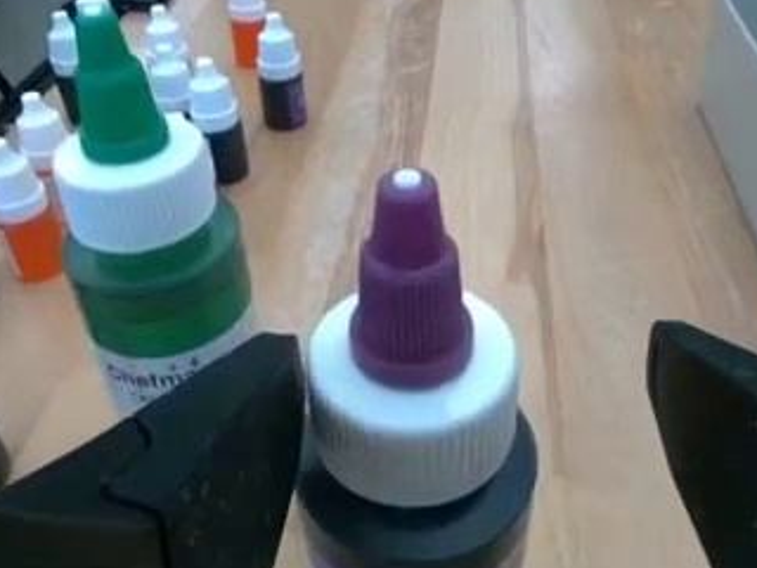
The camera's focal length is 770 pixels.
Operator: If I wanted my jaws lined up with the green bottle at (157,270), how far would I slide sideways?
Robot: Roughly 2.2 inches left for the green bottle at (157,270).
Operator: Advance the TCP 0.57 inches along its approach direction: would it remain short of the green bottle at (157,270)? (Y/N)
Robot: Y.
